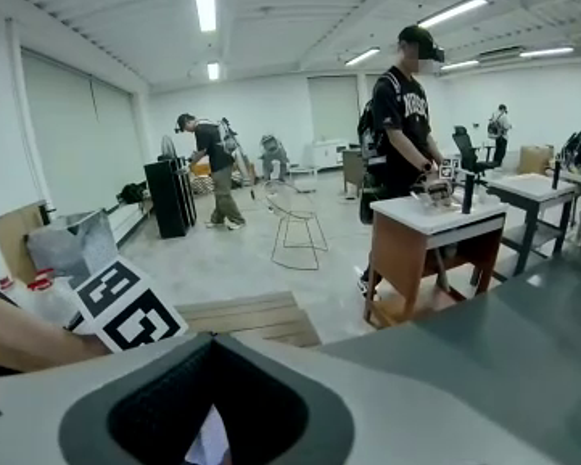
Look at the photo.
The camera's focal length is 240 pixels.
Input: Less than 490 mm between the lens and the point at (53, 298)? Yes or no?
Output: No
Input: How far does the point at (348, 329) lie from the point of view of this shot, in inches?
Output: 61.0 in
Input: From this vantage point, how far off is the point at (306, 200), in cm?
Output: 433.0 cm
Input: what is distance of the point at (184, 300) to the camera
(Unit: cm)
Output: 185.1 cm
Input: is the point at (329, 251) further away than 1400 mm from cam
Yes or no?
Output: Yes
